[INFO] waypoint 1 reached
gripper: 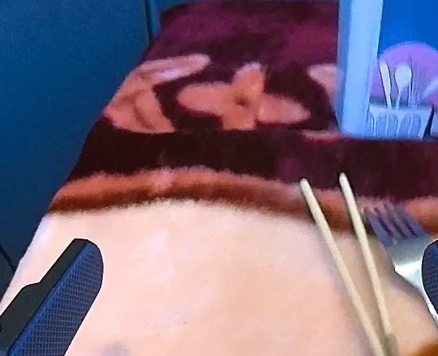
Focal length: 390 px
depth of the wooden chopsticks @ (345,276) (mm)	166
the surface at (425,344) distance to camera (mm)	134
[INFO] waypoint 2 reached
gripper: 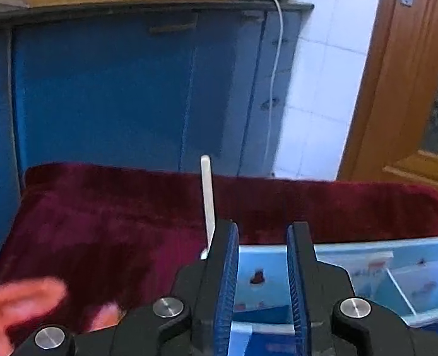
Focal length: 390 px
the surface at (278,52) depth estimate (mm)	1305
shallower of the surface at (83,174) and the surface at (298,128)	surface at (83,174)
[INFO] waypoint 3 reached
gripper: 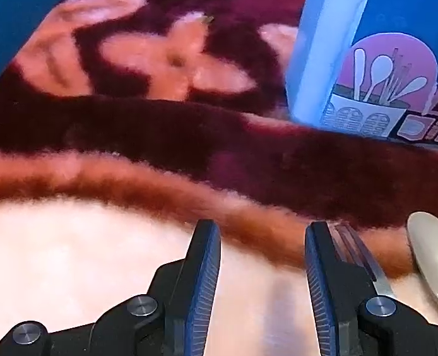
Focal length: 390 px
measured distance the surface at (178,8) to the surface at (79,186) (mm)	170
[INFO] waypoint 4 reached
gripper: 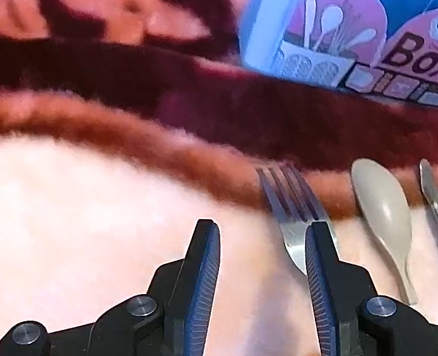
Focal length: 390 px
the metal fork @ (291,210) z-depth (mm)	161
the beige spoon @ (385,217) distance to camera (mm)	168
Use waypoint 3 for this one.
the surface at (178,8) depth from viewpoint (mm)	274
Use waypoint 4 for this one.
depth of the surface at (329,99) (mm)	211
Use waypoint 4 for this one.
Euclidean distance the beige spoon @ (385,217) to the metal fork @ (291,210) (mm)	47
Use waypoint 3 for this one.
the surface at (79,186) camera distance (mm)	170
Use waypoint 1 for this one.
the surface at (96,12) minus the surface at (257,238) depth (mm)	330
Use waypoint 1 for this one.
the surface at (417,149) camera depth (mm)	228
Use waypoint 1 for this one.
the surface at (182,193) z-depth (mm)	219
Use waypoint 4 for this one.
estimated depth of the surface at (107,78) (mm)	187
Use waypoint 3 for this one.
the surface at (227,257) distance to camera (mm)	156
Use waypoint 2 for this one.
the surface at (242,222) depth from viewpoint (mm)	434
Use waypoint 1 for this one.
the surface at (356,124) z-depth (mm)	250
